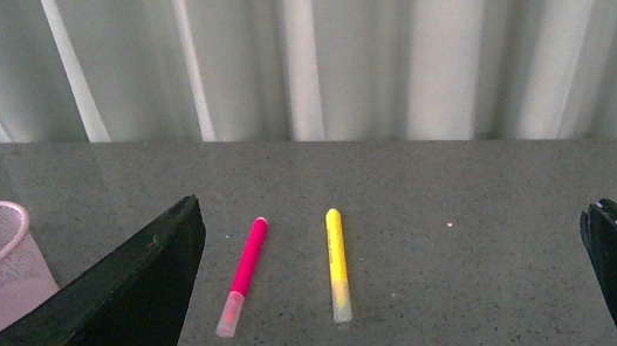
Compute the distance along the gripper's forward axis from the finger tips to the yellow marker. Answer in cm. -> around 23 centimeters
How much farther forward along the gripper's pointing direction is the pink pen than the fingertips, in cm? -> around 21 centimeters
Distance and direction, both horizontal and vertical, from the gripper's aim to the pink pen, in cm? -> left by 11 centimeters, down by 28 centimeters
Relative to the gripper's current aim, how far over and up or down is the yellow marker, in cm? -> left by 2 centimeters, down by 28 centimeters
